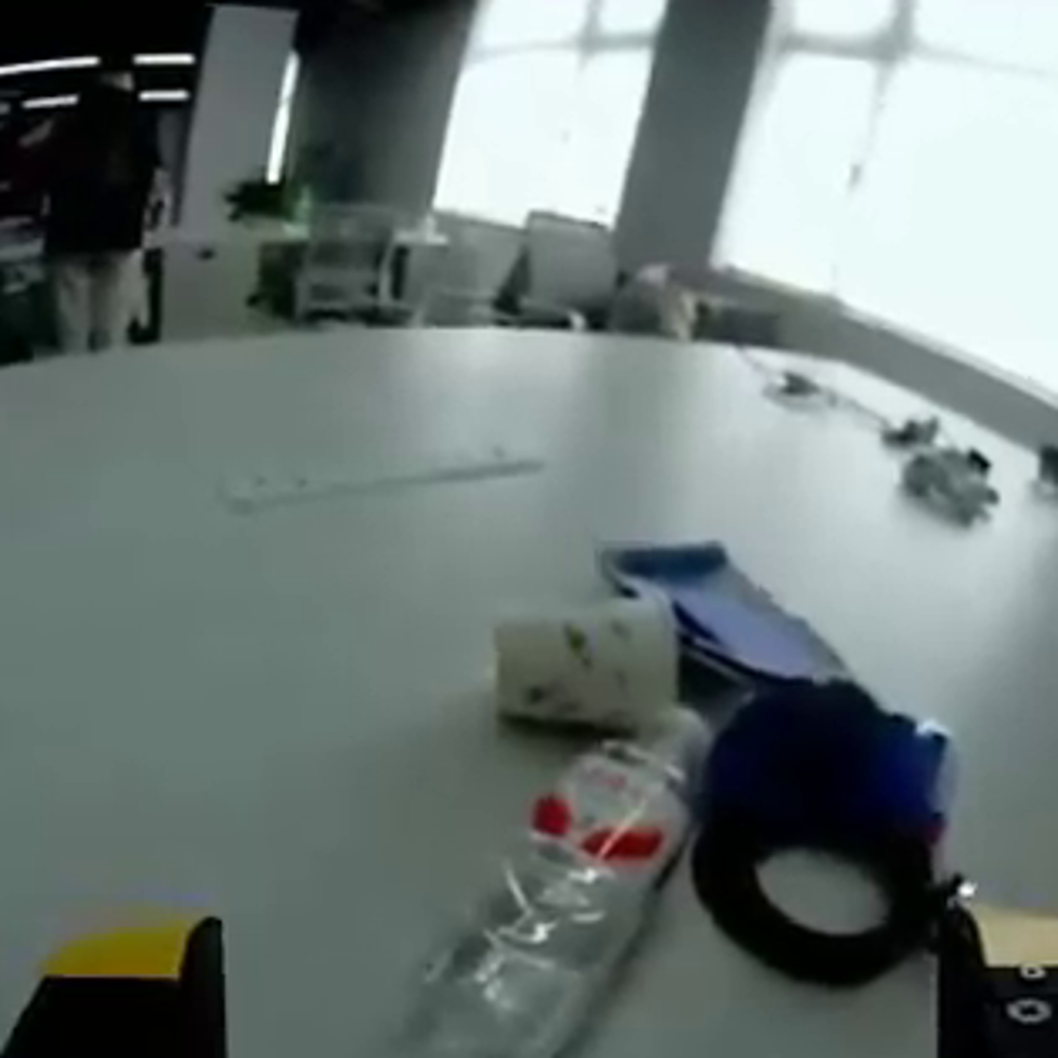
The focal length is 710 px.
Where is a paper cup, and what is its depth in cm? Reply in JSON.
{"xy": [599, 663], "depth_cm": 32.2}
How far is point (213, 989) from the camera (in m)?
0.092
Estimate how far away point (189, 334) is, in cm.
263.0
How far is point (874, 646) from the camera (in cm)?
48.9
